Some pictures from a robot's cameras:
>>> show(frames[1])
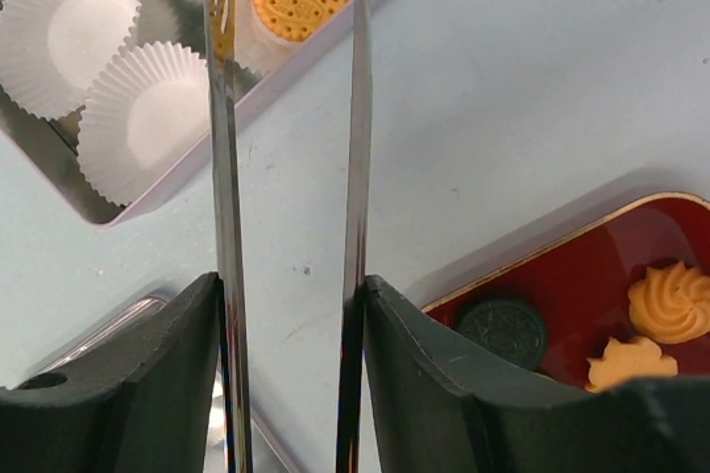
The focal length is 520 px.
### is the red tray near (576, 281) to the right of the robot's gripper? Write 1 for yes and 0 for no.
1

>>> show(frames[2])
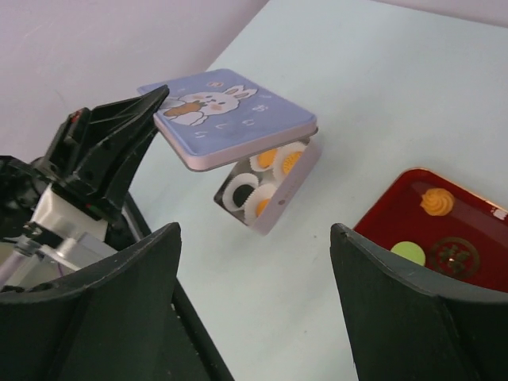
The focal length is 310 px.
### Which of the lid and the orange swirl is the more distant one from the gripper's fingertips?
the orange swirl

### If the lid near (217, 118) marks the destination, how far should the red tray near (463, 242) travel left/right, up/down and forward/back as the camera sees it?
left 0.300 m, up 0.128 m, back 0.133 m

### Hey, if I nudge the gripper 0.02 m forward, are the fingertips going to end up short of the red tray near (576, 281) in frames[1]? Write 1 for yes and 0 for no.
1

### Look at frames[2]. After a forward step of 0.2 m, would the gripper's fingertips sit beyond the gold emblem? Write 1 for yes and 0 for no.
1

